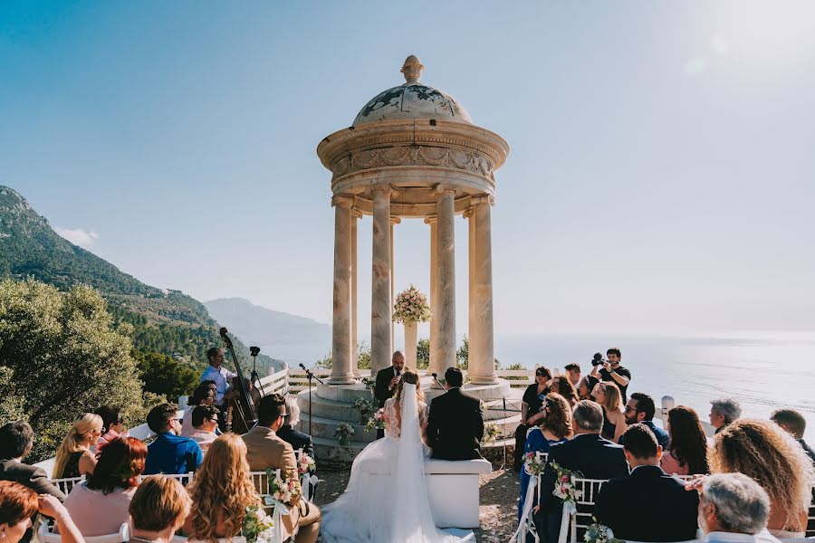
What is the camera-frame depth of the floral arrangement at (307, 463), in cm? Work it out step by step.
Opposite edges: (303, 451), (303, 474)
Physical size across the view ≈ 31.7 cm
Size in pixels = 474 − 451 = 23 px
Focal length ≈ 470 px
Distance from the camera = focal length × physical size / size in pixels = 470 × 31.7 / 23 = 647.8 cm
